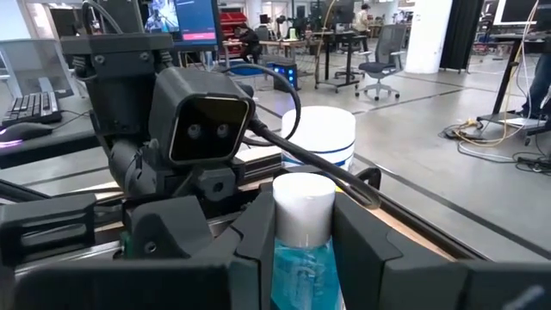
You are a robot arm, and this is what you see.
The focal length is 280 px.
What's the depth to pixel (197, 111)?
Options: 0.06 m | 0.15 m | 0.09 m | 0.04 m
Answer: 0.15 m
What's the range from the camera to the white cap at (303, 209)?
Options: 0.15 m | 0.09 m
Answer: 0.09 m
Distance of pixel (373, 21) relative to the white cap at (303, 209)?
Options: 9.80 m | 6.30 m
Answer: 6.30 m
